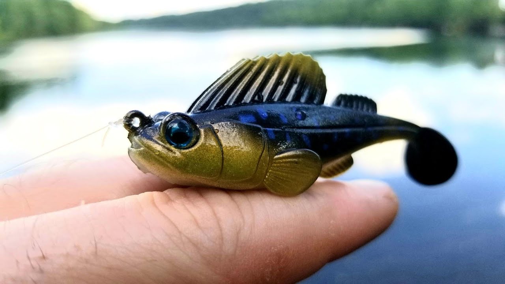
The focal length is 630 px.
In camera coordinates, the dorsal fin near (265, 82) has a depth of 0.128 meters.
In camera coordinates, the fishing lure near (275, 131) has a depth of 0.122 meters.
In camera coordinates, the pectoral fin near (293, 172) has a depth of 0.121 meters.
